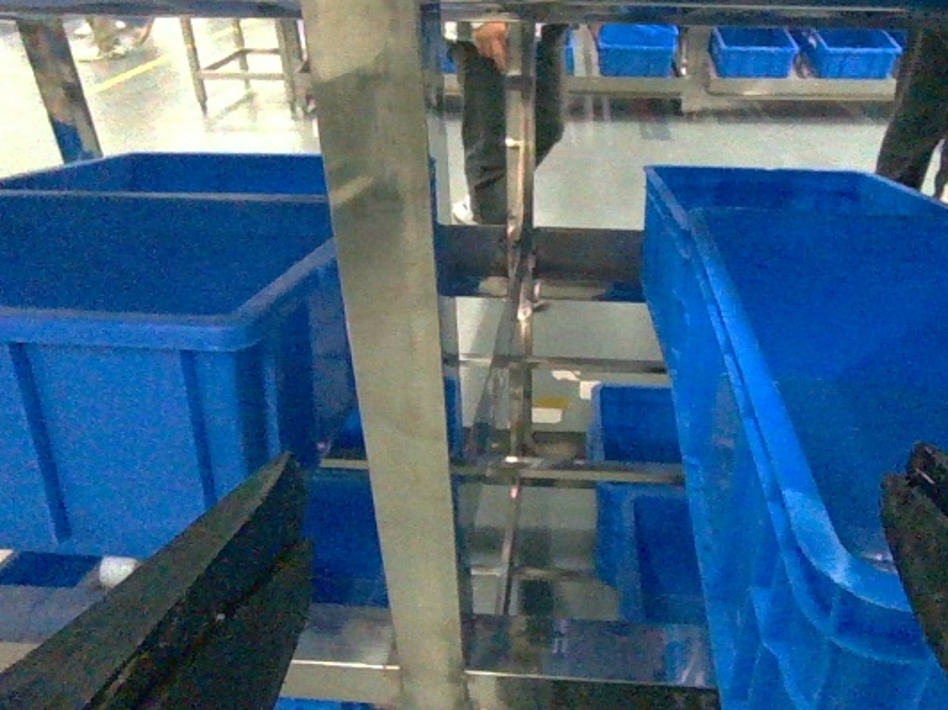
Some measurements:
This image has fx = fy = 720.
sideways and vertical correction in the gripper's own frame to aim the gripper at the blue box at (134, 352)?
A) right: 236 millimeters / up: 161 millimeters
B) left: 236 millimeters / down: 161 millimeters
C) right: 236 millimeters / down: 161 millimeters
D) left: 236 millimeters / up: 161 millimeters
B
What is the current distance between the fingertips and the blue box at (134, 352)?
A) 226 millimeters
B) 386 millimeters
B
